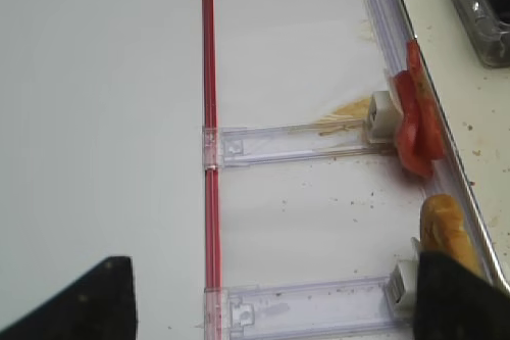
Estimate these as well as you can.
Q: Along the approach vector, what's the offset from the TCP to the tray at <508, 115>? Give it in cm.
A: 29.0cm
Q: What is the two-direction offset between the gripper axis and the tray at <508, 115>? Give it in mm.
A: right 192mm and down 34mm
